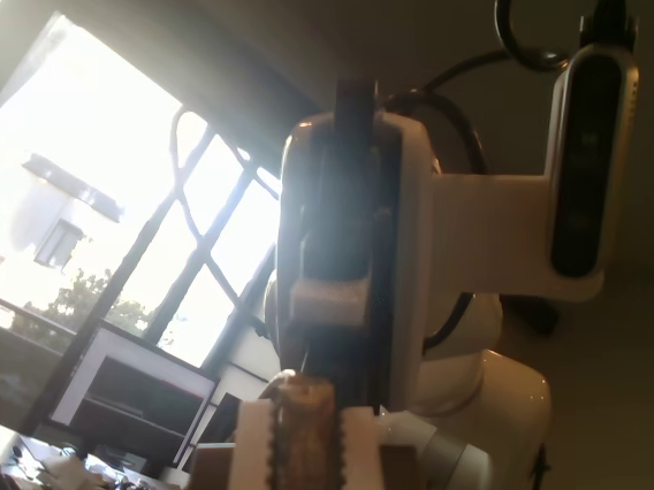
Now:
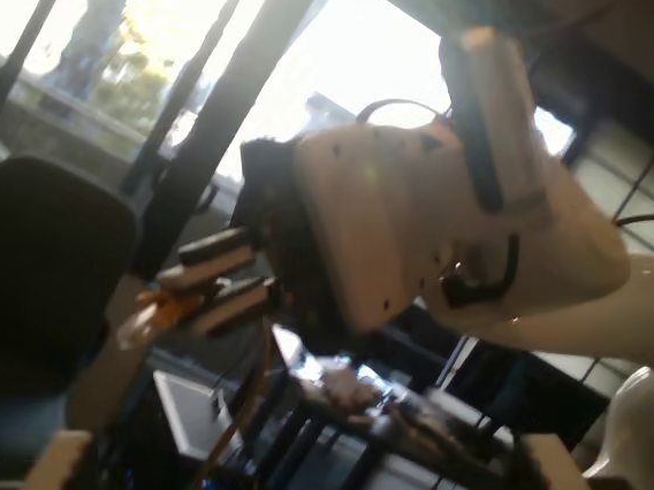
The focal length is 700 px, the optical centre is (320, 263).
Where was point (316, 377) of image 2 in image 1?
[34, 474]
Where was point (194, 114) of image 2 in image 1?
out of view
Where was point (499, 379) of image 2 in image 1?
hidden
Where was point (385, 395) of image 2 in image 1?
[116, 484]
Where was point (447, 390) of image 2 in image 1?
[184, 467]
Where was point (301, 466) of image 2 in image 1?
out of view
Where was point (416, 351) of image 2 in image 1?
[150, 430]
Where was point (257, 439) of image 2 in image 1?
out of view
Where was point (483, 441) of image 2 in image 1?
out of view
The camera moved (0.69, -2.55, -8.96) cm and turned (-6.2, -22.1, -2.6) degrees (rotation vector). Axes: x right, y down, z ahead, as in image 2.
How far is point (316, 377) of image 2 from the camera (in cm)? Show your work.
Same point in image 1: (34, 474)
Lens distortion: small
Without the rotation = (34, 474) rotated by (6.2, 22.1, 2.6) degrees = (315, 374)
Shift in y = 374 − 377 = -3 px, too small to triangulate
Depth ≈ 208.1 cm
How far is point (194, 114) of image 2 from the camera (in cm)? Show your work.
Same point in image 1: out of view, so can't triangulate
Depth ≈ 278.5 cm
